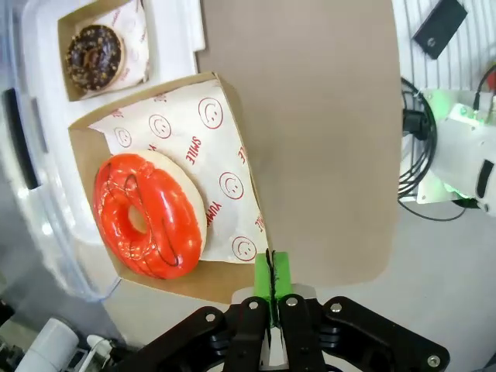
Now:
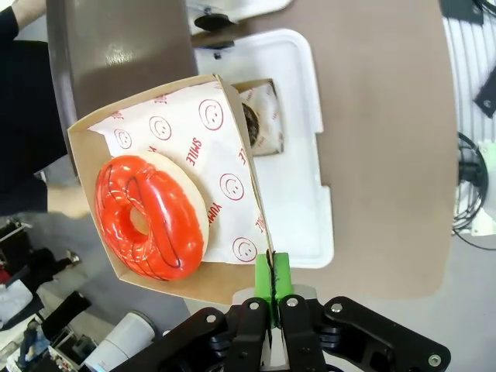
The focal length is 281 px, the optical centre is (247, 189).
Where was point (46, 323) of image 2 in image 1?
out of view
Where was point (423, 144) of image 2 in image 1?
[350, 68]
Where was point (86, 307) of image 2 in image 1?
[10, 315]
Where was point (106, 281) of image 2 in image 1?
[24, 286]
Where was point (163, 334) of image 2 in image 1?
[87, 339]
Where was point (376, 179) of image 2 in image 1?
[285, 117]
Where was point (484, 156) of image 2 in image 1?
[430, 104]
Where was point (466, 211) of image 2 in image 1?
[409, 173]
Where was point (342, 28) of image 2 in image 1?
out of view
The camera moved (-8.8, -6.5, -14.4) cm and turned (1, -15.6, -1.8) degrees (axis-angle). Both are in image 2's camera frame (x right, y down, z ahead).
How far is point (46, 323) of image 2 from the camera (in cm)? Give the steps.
Same point in image 1: out of view, so can't triangulate
Estimated depth ≈ 265.7 cm
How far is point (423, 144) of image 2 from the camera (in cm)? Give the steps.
Same point in image 1: (350, 68)
Lens distortion: too large to triangulate
Estimated depth ≈ 41.7 cm
